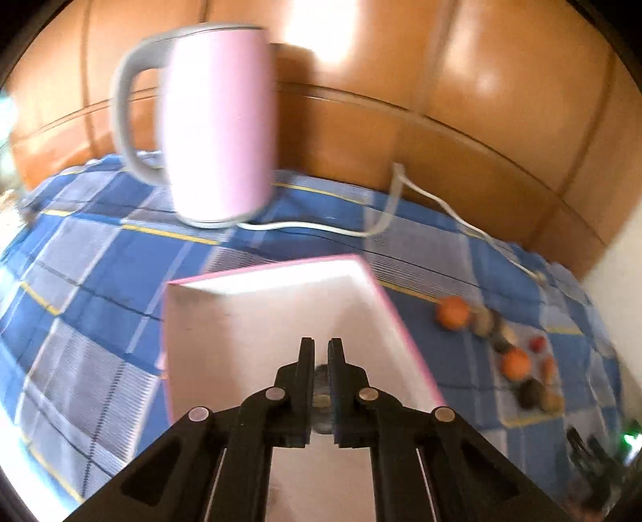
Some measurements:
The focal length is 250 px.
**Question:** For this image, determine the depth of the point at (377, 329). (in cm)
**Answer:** It's about 22.4 cm away.

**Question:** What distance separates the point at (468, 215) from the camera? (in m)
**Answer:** Maybe 0.424 m.

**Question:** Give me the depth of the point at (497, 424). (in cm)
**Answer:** I'd say 18.0 cm.

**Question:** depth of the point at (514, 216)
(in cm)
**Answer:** About 39.5 cm.

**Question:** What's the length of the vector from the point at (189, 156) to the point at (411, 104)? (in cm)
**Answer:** approx 33.3 cm

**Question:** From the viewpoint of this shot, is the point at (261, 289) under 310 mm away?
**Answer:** Yes.

